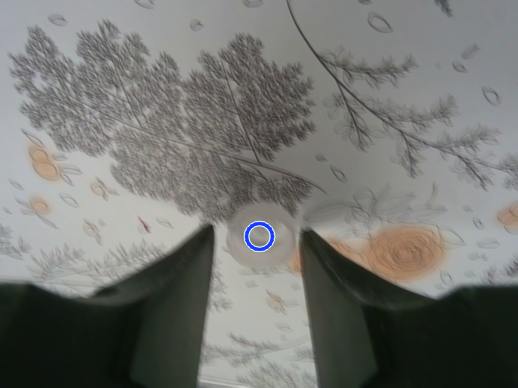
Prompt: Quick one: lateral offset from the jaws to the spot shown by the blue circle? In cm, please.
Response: 0.1 centimeters to the right

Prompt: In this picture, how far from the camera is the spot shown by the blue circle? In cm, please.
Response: Approximately 15.4 centimeters

